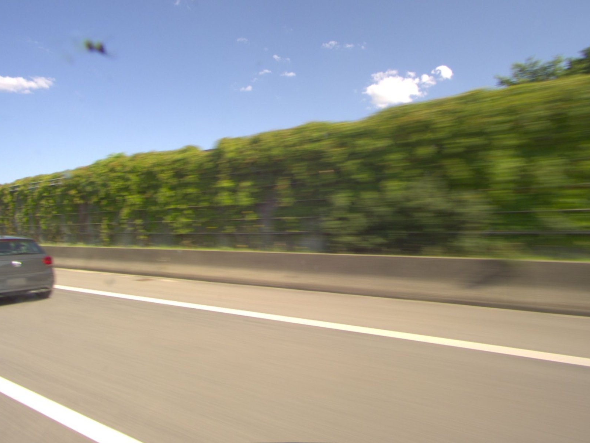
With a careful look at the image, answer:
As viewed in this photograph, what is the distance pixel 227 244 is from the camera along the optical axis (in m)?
13.2

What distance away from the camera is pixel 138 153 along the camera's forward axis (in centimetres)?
1550

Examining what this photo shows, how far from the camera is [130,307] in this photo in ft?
23.2

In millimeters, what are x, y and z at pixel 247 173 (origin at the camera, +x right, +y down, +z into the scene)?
(-1604, -1555, 12295)

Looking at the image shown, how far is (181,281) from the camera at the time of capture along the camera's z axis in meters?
10.8

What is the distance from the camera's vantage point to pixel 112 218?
1686 cm

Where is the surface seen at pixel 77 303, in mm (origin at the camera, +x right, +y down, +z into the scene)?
(-4579, 1647, 7528)

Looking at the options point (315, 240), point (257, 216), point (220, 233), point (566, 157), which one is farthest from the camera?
point (220, 233)

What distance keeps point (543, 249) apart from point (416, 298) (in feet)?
10.8

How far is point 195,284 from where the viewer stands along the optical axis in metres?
10.2

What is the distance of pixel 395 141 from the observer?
9.52 meters

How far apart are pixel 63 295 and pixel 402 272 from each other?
290 inches

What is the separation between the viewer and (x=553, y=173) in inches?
317

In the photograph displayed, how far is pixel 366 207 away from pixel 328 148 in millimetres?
2011

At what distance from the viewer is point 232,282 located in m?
10.2

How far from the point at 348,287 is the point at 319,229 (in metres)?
2.60

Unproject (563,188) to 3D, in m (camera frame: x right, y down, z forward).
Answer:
(5.88, -0.69, 8.03)

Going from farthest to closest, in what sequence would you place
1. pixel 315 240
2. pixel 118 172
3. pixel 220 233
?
1. pixel 118 172
2. pixel 220 233
3. pixel 315 240

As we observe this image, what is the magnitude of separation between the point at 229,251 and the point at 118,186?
8.40 meters

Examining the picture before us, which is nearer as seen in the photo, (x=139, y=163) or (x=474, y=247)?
(x=474, y=247)

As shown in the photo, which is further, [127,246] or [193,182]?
[127,246]

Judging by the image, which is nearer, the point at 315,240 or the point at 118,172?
the point at 315,240

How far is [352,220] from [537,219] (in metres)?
4.32
